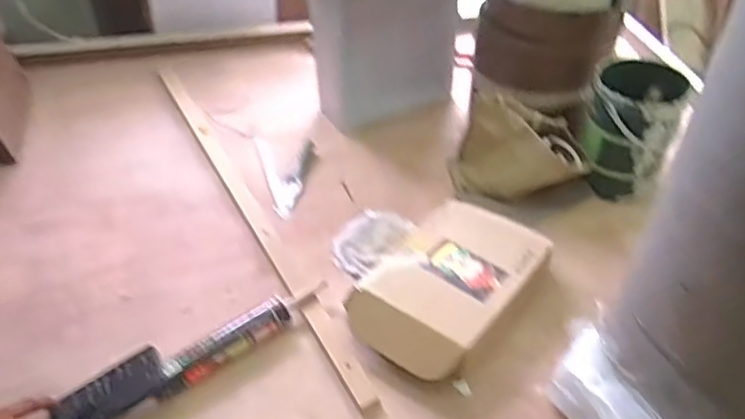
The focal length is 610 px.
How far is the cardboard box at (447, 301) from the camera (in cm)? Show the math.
Opposite edges: (500, 215), (381, 356)
True span ≈ 30.2 cm
Span in the image = √((500 − 381)² + (356 − 215)²) = 185 px
Distance = focal length × true span ÷ span in the image = 610 × 30.2 ÷ 185 = 99.6 cm
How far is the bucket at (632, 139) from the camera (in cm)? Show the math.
Opposite edges: (663, 63), (599, 196)
True span ≈ 27.9 cm
Span in the image = √((663 − 599)² + (196 − 63)²) = 148 px
Distance = focal length × true span ÷ span in the image = 610 × 27.9 ÷ 148 = 115.0 cm
